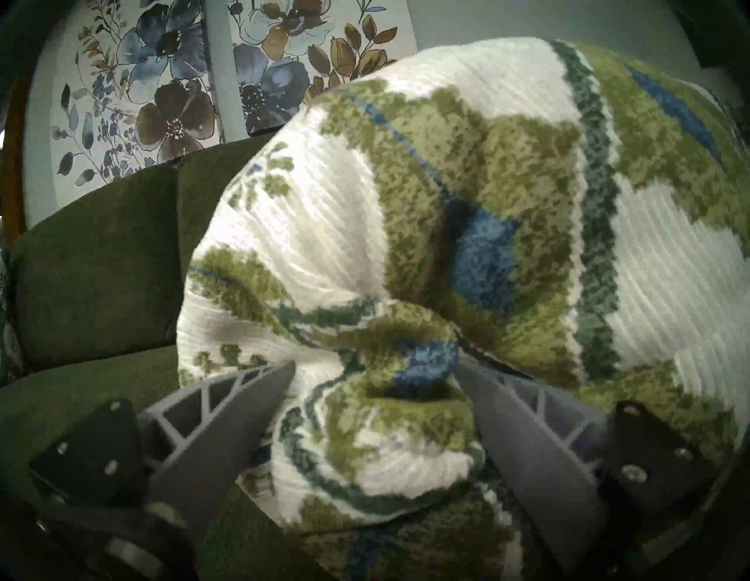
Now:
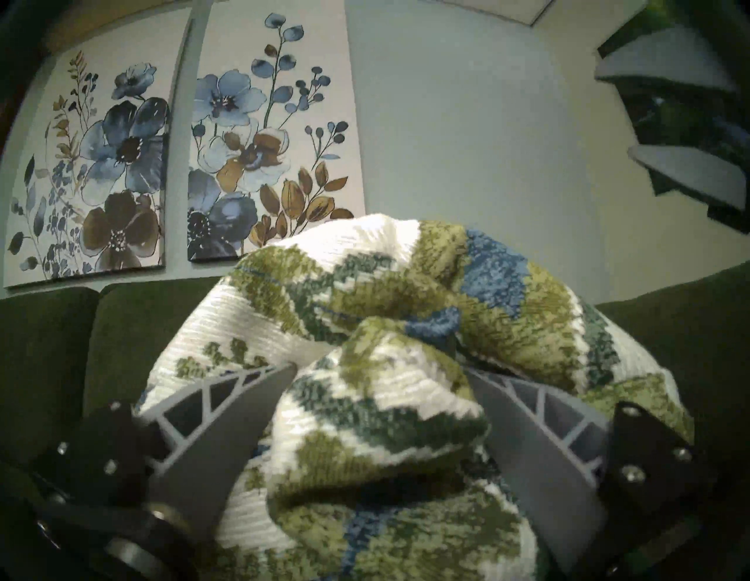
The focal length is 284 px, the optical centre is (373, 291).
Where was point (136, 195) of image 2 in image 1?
[185, 82]
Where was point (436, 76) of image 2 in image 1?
out of view
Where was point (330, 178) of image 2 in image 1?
[378, 30]
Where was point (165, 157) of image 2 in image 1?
[206, 41]
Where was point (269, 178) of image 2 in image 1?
[315, 38]
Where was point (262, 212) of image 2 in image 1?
[313, 74]
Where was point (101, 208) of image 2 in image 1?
[151, 102]
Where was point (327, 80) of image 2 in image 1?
out of view
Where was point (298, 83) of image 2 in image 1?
out of view
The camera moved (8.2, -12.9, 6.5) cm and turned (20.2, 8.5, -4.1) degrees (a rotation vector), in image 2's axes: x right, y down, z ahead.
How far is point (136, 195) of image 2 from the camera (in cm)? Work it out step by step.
Match in image 1: (185, 82)
Lens distortion: too large to triangulate
Depth ≈ 85.2 cm
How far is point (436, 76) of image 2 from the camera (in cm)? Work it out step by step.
Match in image 1: out of view, so can't triangulate
Depth ≈ 117.3 cm
